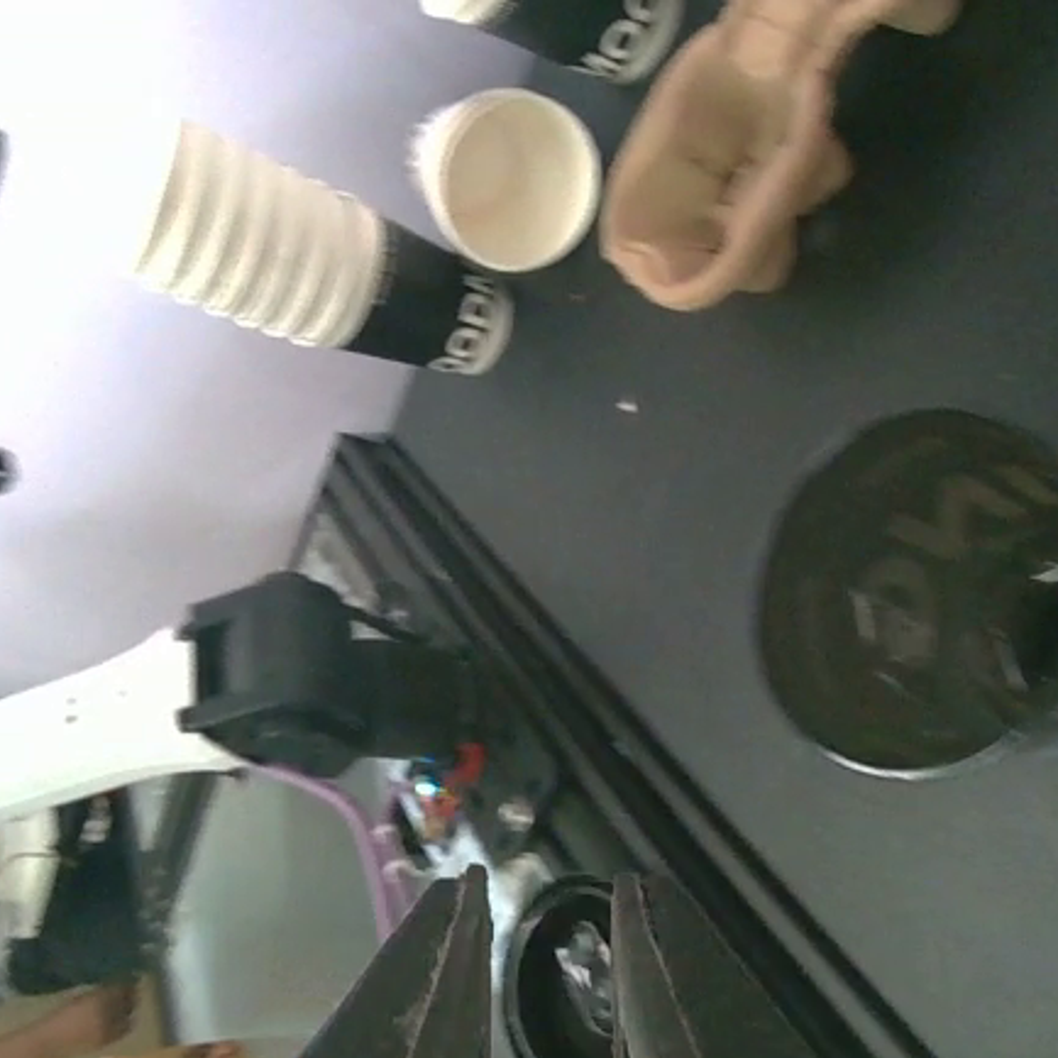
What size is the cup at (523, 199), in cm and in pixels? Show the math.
Real span ≈ 9.2 cm
Endpoints: (472, 96), (554, 260)
Apparent span = √((554 − 472)² + (260 − 96)²) = 183 px
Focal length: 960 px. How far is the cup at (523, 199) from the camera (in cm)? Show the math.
Depth = focal length × real span ÷ apparent span = 960 × 9.2 ÷ 183 = 48.3 cm
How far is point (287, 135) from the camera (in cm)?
62.6
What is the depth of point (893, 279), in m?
0.35
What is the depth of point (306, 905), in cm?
67.8
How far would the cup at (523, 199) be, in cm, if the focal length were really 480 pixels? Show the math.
Depth = focal length × real span ÷ apparent span = 480 × 9.2 ÷ 183 = 24.1 cm
